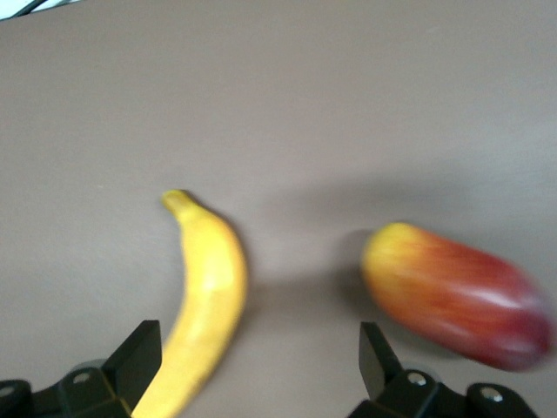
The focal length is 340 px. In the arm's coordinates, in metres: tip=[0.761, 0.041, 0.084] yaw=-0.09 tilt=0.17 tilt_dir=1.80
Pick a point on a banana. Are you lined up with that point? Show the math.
Banana: pixel (204, 295)
Going straight down, the gripper lands at: (274, 306)
Gap right in the image ≈ -0.041 m
Gap up in the image ≈ 0.013 m
Image right, in the arm's axes = (cos(yaw), sin(yaw)) = (cos(-0.09), sin(-0.09)) = (0.996, -0.090)
Image up, in the arm's axes = (-sin(yaw), cos(yaw)) = (0.090, 0.996)
Move = gap right × image right + gap up × image up = -0.041 × (0.996, -0.090) + 0.013 × (0.090, 0.996) = (-0.040, 0.017) m
Target = tip + move = (0.761, 0.041) + (-0.040, 0.017) = (0.721, 0.058) m
Distance to move = √((-0.040)² + 0.017²) = 0.043 m
Lined up (within 0.02 m)? 0.043 ≥ 0.02, so no
